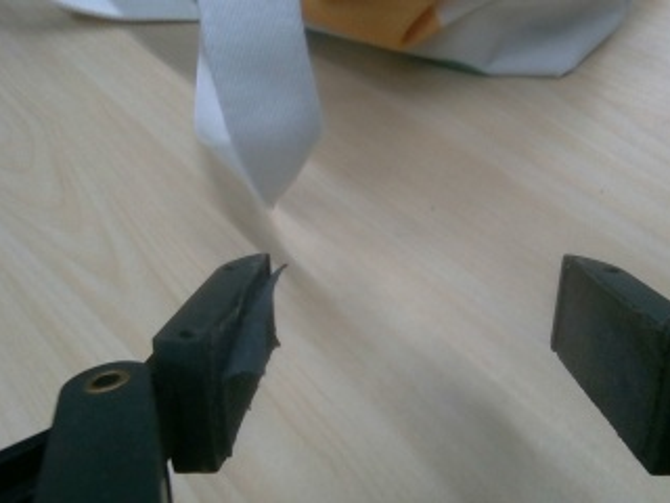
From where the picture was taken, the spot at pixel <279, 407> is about 14.0 centimeters away.
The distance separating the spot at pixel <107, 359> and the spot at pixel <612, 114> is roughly 21.3 centimeters.
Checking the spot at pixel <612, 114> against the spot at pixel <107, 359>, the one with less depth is the spot at pixel <107, 359>.
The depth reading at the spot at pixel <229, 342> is 7.3 centimeters.
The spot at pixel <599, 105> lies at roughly 18.3 centimeters from the camera.
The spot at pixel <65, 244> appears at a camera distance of 18.2 centimeters.
